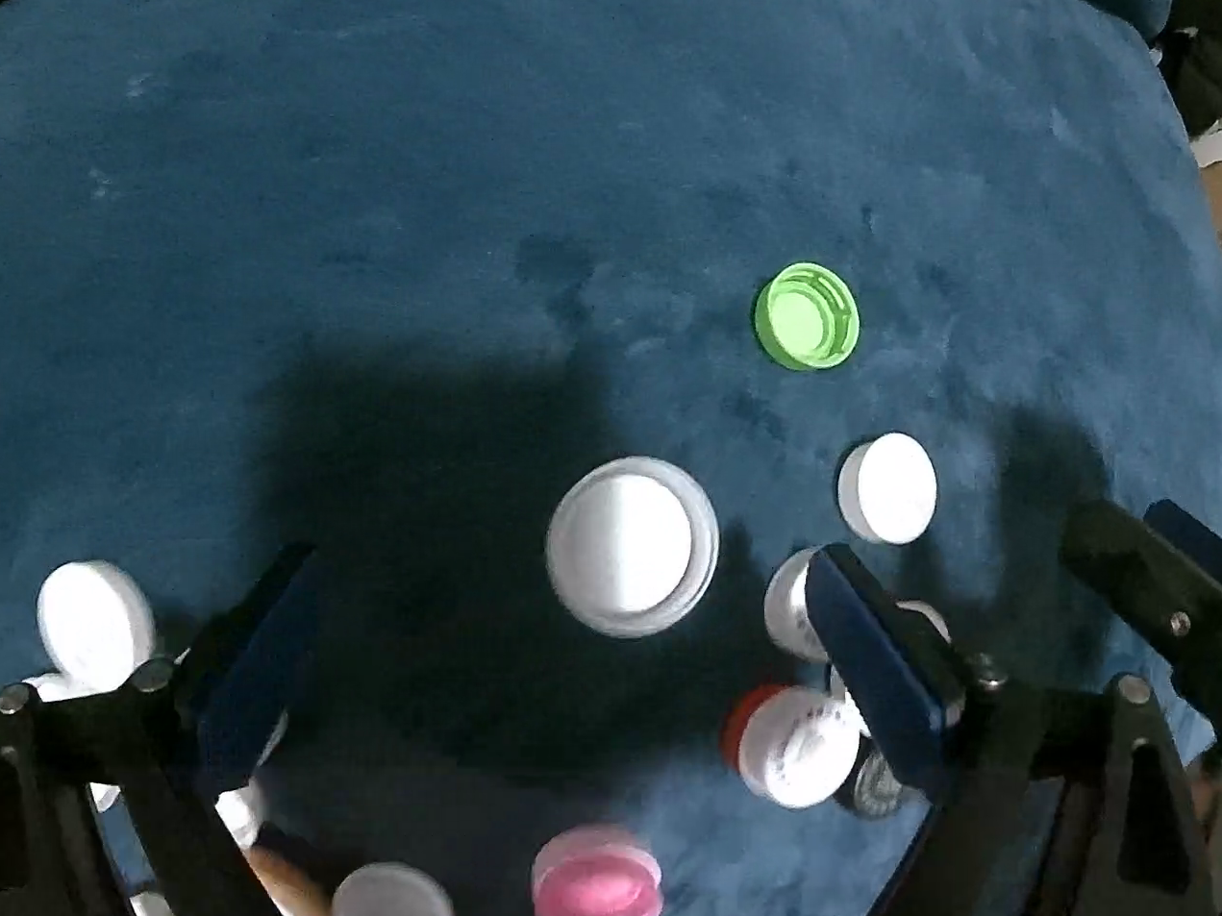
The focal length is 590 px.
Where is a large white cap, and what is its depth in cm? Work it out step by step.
Pixel: (632, 544)
Edge pixels: (569, 611), (697, 482)
Size in pixels = √((697 - 569)² + (611 - 482)²) = 182 px
Physical size ≈ 4.7 cm
Distance = focal length · physical size / size in pixels = 590 · 4.7 / 182 = 15.2 cm
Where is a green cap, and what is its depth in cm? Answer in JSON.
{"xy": [806, 315], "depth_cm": 17.0}
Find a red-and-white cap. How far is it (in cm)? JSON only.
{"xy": [790, 745], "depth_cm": 12.1}
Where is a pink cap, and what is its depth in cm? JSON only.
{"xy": [597, 882], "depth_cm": 10.8}
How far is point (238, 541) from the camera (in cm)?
12.7
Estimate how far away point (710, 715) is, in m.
0.143
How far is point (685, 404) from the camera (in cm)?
16.0
